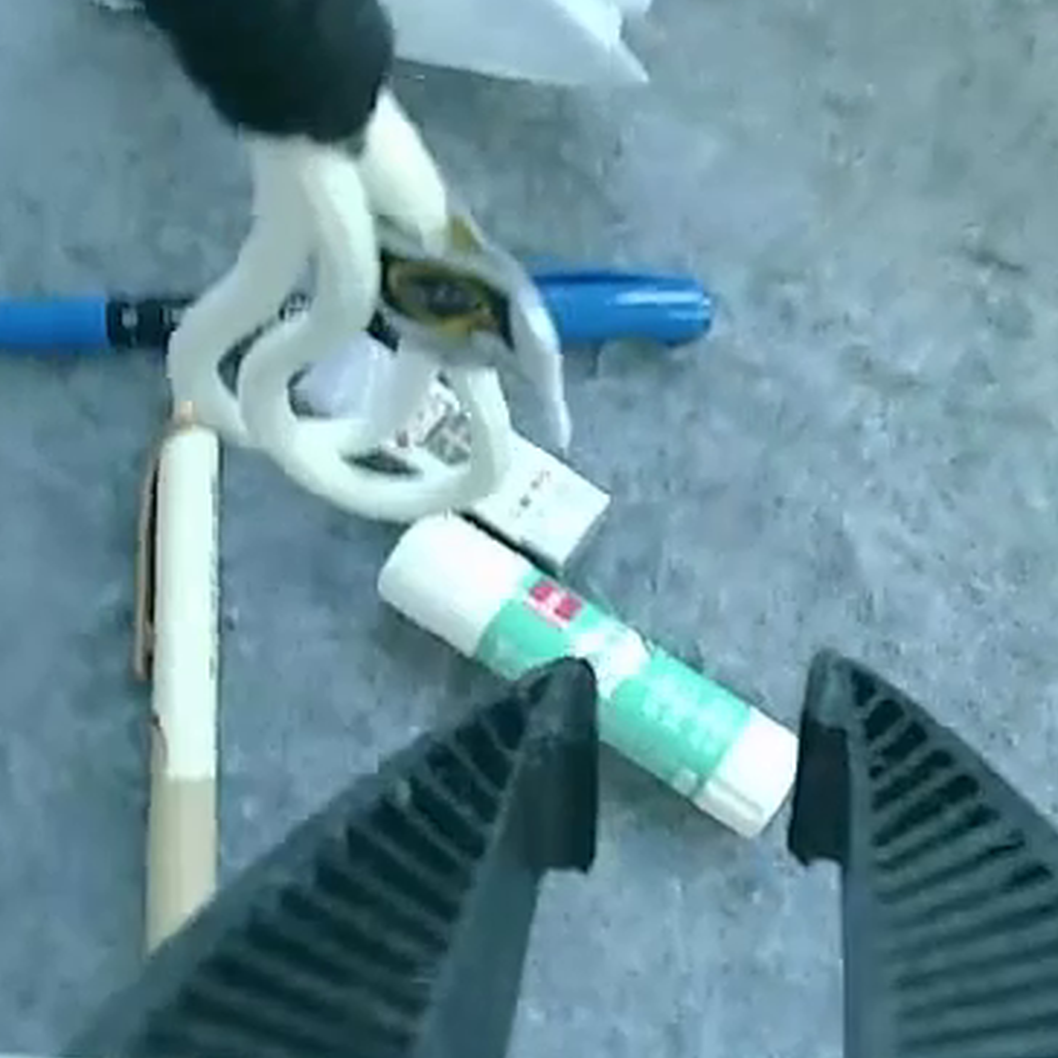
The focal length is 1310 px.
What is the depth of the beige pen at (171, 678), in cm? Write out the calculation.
True size ≈ 1.3 cm
Edge pixels: (143, 678), (216, 678)
Apparent size = 216 − 143 = 73 px
Distance from the camera = focal length × true size ÷ apparent size = 1310 × 1.3 ÷ 73 = 23.3 cm
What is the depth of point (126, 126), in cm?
27.5
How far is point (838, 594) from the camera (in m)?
0.255
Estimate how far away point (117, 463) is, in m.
0.253
